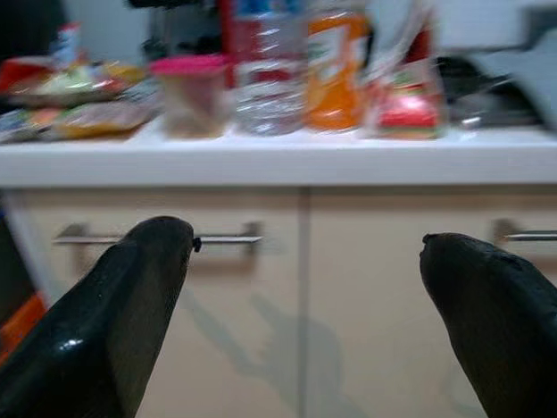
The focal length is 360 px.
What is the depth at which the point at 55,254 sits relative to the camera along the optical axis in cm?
35.9

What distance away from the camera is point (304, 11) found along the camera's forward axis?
278 mm

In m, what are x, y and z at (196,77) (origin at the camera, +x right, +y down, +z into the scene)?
(-0.065, -0.105, 0.286)

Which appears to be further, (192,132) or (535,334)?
(192,132)

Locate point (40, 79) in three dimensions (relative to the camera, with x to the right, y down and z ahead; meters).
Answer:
(-0.206, -0.112, 0.310)

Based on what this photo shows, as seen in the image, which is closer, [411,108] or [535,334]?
[535,334]

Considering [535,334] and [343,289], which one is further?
[343,289]

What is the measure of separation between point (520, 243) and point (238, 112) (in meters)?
0.275

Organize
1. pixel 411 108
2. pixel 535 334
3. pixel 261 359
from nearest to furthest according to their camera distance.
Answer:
1. pixel 535 334
2. pixel 411 108
3. pixel 261 359

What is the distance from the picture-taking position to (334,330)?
38.5 cm

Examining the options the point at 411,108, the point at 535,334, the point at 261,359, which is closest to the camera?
the point at 535,334

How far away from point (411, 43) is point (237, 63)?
14.8cm

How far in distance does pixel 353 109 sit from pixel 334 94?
2.0 cm

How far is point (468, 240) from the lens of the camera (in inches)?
3.51

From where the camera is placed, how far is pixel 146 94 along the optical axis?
36.0 centimetres

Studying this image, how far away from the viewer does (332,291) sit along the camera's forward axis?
0.361 meters

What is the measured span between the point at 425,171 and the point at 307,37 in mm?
143

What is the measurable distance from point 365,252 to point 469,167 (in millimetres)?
114

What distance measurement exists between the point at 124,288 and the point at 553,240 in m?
0.355

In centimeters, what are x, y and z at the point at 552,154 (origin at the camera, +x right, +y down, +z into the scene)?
(20.9, -4.2, 27.3)

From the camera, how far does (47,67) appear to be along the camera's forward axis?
31.9 cm

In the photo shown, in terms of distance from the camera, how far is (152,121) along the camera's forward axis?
0.351m

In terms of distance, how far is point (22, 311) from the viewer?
386 mm
